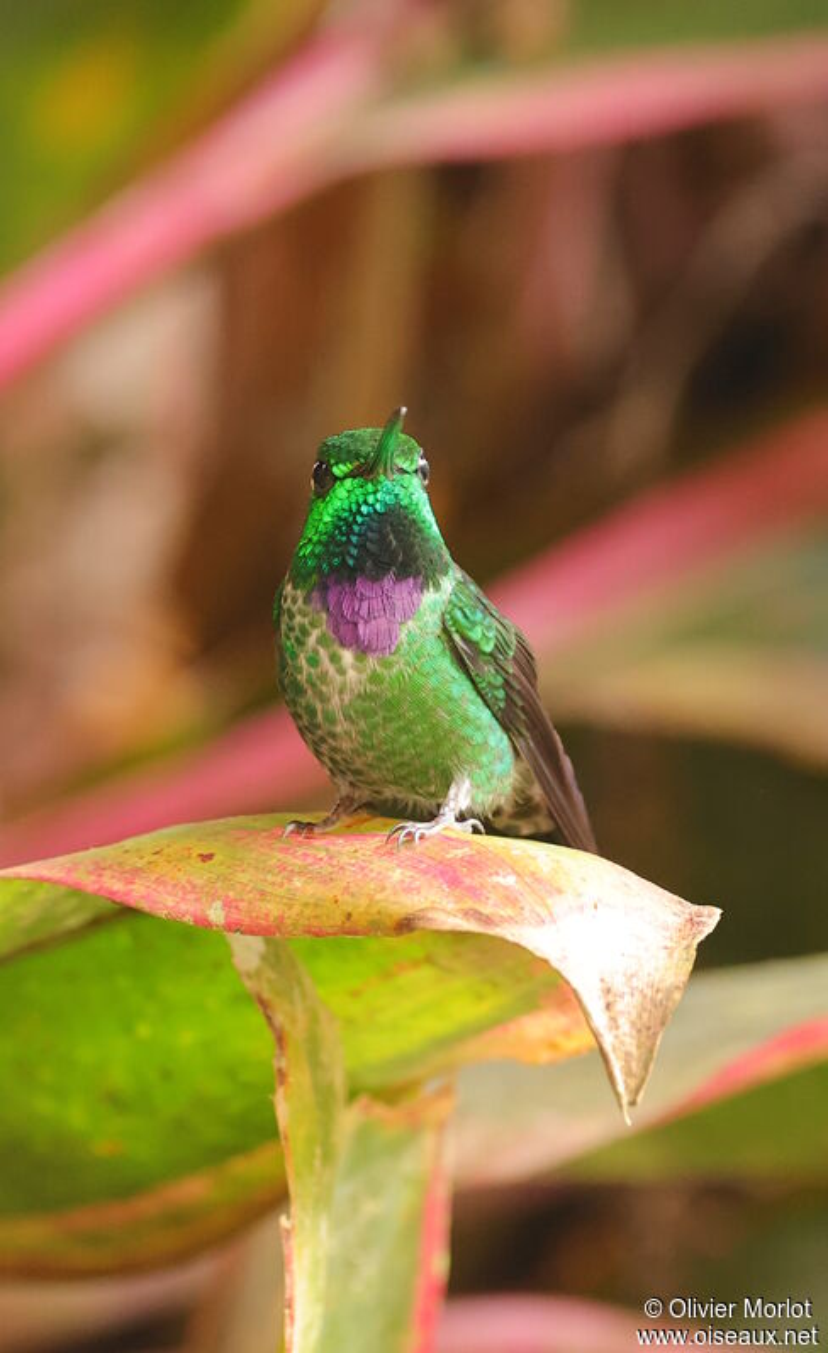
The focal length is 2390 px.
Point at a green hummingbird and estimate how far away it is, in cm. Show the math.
Location: (409, 663)
Opposite edges: (321, 446), (494, 829)
Span in pixels = √((494 − 321)² + (829 − 446)²) = 420 px
True span ≈ 7.0 cm
Depth = focal length × true span ÷ span in pixels = 2390 × 7.0 ÷ 420 = 39.8 cm
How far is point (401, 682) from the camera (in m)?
0.397
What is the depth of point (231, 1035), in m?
0.373
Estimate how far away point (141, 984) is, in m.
0.370
